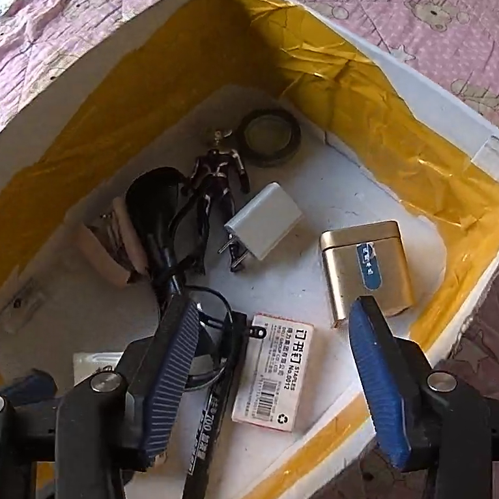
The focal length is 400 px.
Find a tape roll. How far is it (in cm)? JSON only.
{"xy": [269, 139], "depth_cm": 29.6}
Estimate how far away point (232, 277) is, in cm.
26.2
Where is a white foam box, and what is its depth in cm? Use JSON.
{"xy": [25, 162], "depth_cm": 20.6}
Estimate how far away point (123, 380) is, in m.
0.076
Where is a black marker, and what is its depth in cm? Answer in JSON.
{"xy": [208, 438], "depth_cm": 21.0}
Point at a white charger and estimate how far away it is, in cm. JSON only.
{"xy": [266, 223], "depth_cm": 25.4}
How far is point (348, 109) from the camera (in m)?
0.241
